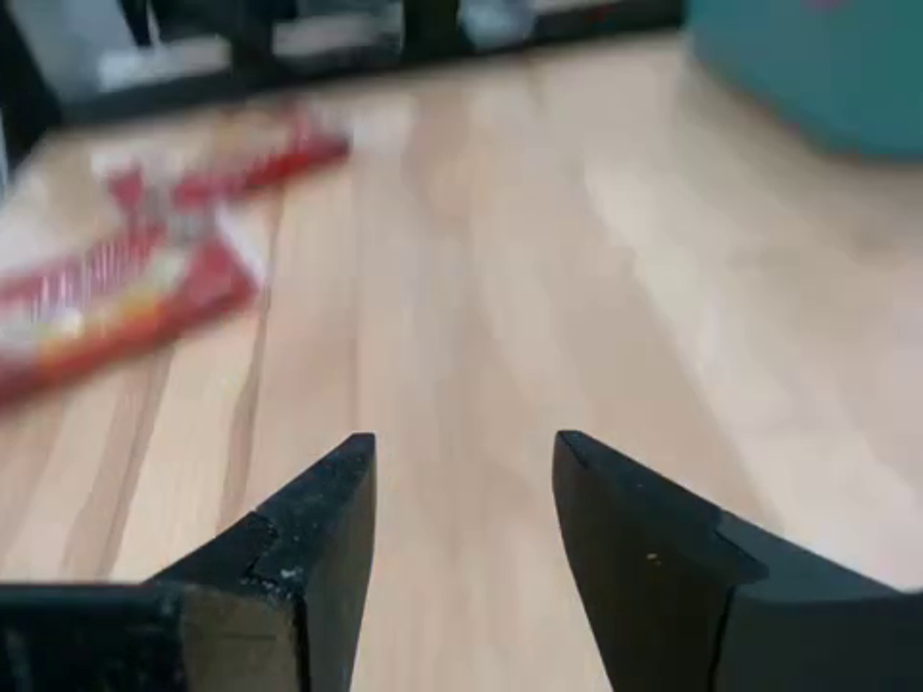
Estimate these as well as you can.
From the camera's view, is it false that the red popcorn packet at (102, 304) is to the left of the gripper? No
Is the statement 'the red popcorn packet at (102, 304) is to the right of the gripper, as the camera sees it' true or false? False
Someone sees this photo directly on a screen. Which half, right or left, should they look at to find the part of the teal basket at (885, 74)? Right
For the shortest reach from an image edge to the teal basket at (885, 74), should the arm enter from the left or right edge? Right
